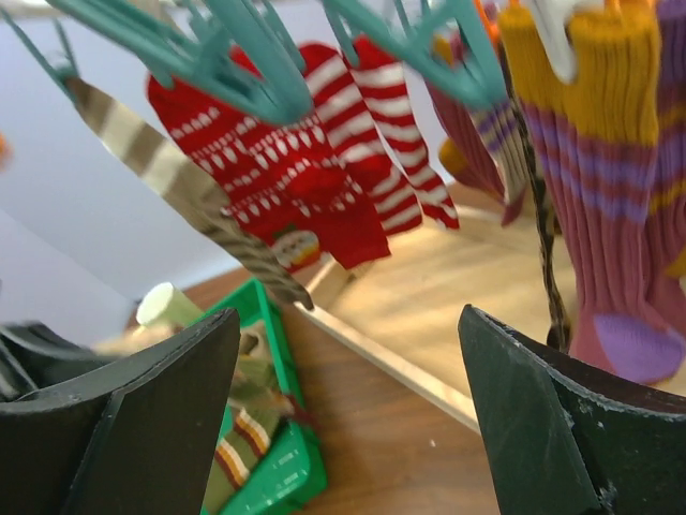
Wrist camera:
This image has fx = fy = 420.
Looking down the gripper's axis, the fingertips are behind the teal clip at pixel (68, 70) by two hundred thirty-three millimetres.
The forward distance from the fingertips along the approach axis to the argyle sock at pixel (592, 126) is fifty-seven millimetres.
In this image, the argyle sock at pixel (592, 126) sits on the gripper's right.
